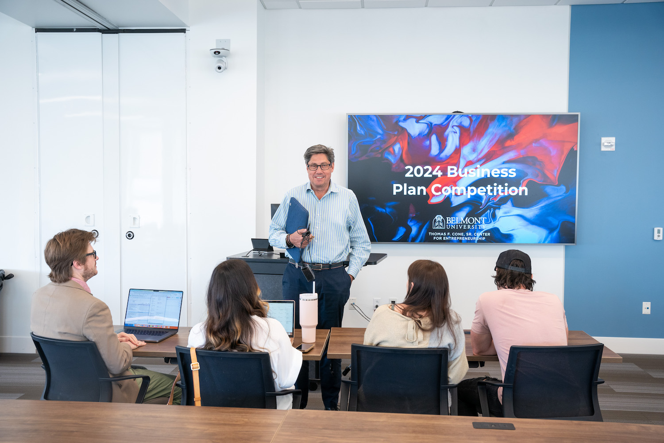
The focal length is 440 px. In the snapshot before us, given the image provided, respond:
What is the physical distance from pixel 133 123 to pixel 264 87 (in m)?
1.29

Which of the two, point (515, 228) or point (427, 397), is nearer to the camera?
point (427, 397)

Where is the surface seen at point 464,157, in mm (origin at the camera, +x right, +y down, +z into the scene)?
(1250, -603, 4109)

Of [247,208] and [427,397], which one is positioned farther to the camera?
[247,208]

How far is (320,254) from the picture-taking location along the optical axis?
2830mm

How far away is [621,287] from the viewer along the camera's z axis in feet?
13.6

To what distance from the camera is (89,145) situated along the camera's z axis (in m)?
4.15

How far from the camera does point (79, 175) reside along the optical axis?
13.7 ft

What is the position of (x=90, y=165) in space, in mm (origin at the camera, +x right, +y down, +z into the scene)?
(-2302, -535, 4164)

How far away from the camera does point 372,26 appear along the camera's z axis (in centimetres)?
423

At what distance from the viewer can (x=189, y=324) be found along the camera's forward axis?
420 cm

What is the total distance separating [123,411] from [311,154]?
185 centimetres

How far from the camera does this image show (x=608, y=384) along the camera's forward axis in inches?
135

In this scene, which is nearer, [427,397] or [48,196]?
[427,397]

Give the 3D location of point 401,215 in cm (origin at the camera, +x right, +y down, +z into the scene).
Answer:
(67, -6, 418)

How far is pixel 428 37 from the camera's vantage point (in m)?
4.20

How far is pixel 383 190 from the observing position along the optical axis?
419 centimetres

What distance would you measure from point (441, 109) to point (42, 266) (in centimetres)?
414

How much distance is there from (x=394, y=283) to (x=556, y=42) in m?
2.77

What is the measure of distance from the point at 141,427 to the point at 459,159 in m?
3.57

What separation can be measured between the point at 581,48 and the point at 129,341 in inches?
176
